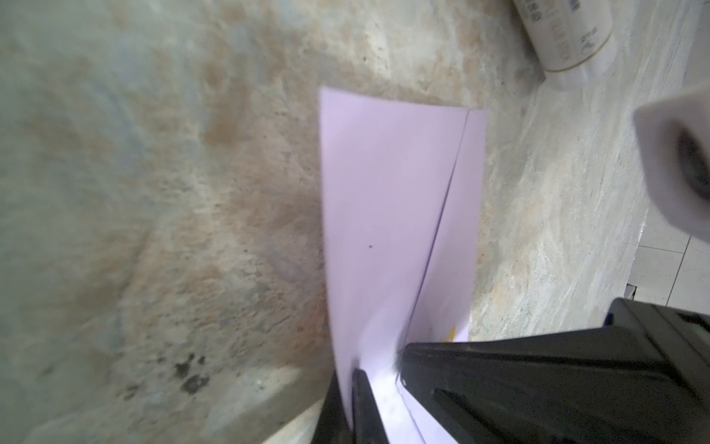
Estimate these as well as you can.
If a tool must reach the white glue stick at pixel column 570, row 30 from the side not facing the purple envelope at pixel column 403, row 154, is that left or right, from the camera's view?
Right.
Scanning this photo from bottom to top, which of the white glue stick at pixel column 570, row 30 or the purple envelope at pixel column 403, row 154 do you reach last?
The white glue stick.
